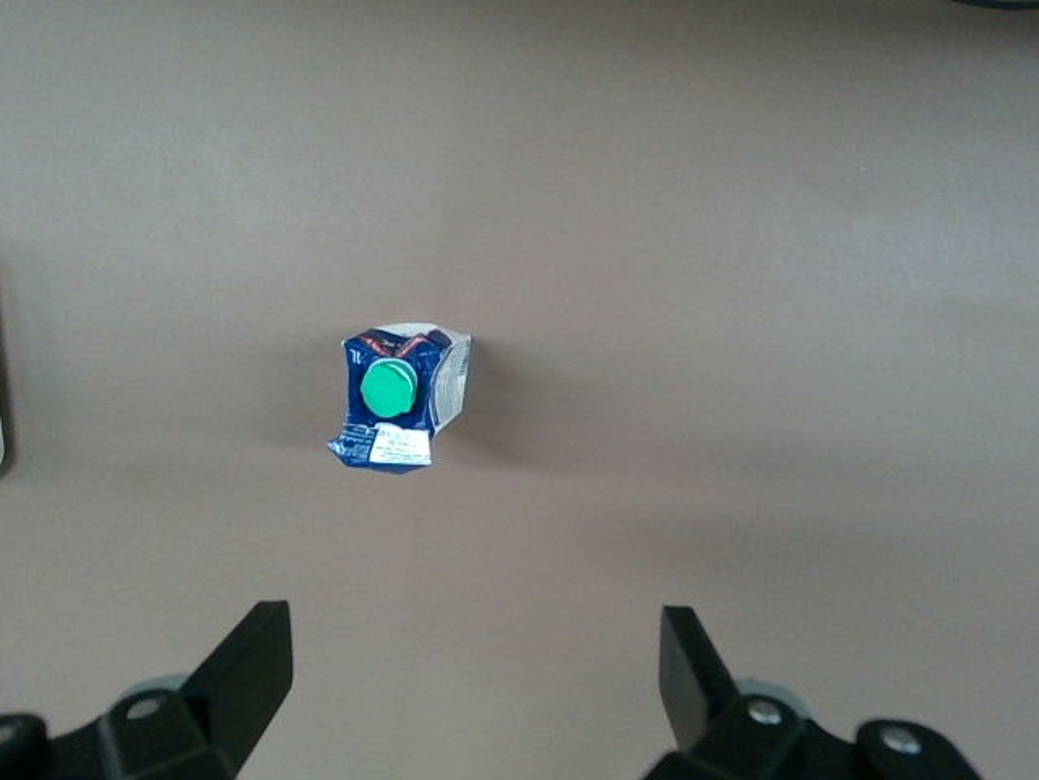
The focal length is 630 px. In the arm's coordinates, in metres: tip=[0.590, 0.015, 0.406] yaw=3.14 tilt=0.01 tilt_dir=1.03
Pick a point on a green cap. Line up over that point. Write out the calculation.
Green cap: at (392, 381)
Going straight down, the gripper lands at: (510, 401)
Error right in the picture: about -0.063 m
Error up in the picture: about 0.042 m
Picture right, in the arm's axes = (cos(yaw), sin(yaw)) = (cos(3.14), sin(3.14)) = (-1.000, 0.002)
Picture up, in the arm's axes = (-sin(yaw), cos(yaw)) = (-0.002, -1.000)
Move = error right * picture right + error up * picture up = -0.063 * (-1.000, 0.002) + 0.042 * (-0.002, -1.000) = (0.063, -0.042) m
Target = tip + move = (0.590, 0.015) + (0.063, -0.042) = (0.653, -0.027) m
Distance to move = sqrt(0.063^2 + (-0.042)^2) = 0.076 m
Lined up already (within 0.02 m)? 0.076 >= 0.02, so no
